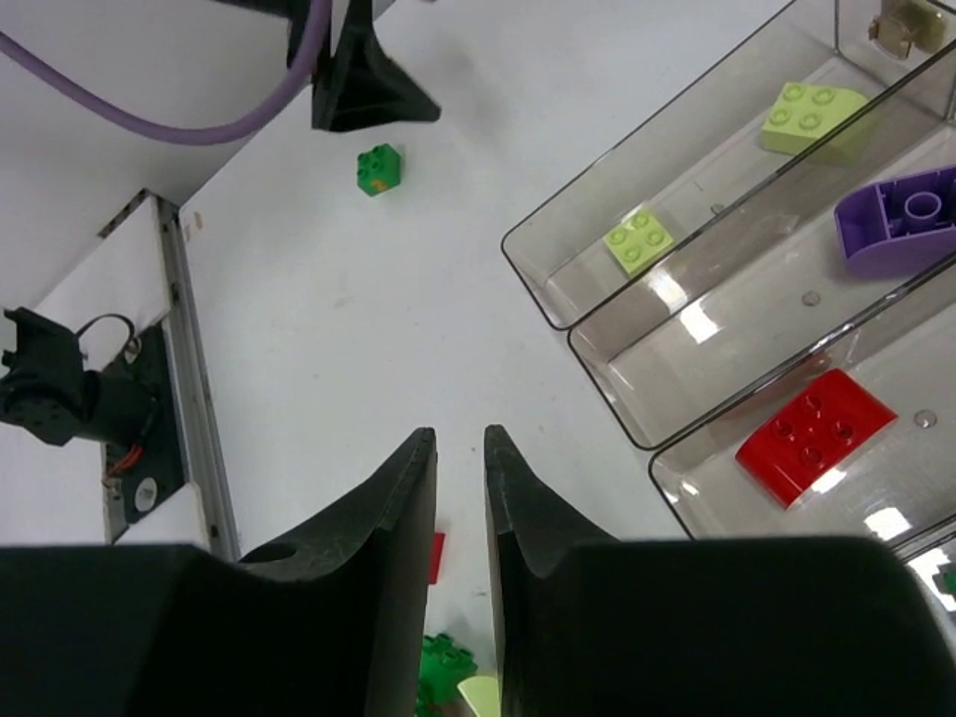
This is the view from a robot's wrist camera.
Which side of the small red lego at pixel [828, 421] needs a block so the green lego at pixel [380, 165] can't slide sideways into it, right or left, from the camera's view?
left

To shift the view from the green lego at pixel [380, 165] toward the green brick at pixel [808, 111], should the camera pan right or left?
right

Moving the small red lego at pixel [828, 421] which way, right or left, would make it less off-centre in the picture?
left

